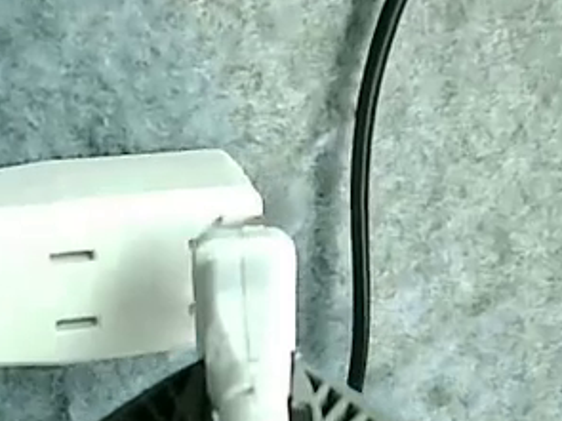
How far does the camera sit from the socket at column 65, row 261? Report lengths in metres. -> ~0.131 metres
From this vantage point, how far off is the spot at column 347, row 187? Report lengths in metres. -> ~0.165 metres
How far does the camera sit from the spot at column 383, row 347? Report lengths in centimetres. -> ~18.4 centimetres
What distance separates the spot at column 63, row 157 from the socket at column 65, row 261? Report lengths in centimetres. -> ~2.1 centimetres
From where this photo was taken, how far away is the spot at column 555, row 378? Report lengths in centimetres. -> ~20.5 centimetres
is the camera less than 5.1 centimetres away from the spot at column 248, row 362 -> No
